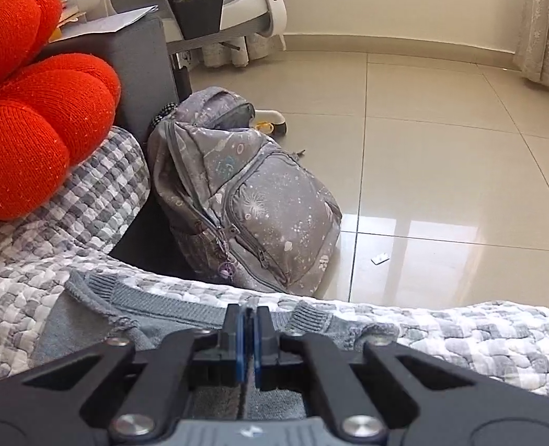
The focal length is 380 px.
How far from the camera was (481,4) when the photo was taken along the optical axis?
5.040ft

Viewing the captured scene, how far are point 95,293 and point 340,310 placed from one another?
0.630 feet

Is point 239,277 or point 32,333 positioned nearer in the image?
point 32,333

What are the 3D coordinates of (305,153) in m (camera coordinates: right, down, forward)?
(0.096, -0.216, 1.197)

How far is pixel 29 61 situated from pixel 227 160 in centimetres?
37.4

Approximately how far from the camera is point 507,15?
151.9 centimetres

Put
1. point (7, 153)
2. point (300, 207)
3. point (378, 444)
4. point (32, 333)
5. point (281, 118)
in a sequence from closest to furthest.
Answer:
point (378, 444) < point (32, 333) < point (7, 153) < point (300, 207) < point (281, 118)

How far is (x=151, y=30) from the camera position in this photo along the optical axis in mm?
621

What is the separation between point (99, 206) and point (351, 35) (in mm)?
1759

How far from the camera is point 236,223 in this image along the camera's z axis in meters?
0.658

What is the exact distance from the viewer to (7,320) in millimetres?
272

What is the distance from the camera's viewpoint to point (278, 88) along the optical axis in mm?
1583

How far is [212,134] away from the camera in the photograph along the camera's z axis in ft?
2.053

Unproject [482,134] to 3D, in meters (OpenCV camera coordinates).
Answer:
(0.749, -0.313, 1.225)

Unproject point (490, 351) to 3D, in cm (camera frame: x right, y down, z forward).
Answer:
(15.2, 8.9, 23.1)

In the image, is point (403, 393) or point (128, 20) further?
point (128, 20)

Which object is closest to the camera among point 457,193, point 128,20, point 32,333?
point 32,333

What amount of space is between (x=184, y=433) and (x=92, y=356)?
0.115 feet

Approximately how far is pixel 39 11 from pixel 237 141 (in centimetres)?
39.8

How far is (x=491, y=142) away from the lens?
118.6cm

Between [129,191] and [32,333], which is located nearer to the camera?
[32,333]

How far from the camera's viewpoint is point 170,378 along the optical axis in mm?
70

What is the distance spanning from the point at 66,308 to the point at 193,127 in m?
0.401
